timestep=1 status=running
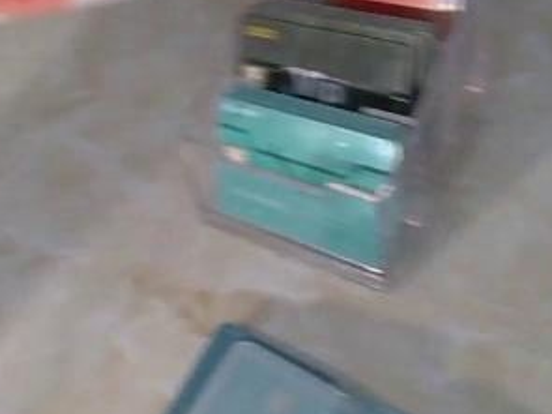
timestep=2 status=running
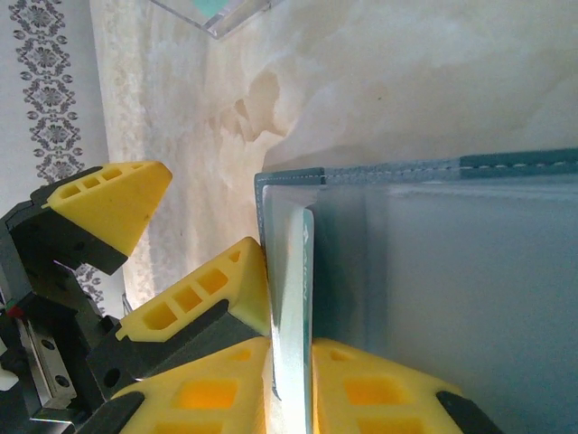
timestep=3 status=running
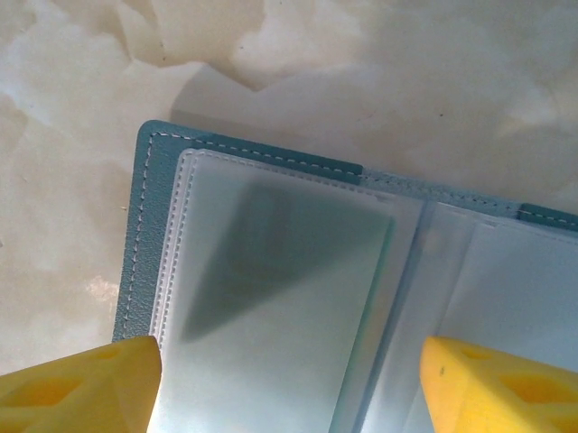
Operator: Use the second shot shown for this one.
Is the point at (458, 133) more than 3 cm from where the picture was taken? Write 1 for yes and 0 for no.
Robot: 1
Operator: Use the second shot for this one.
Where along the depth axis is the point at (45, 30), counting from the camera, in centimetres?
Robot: 56.0
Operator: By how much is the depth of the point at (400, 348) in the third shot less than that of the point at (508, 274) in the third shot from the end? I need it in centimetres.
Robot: 19.4
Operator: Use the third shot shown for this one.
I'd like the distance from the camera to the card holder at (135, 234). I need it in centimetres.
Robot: 9.6
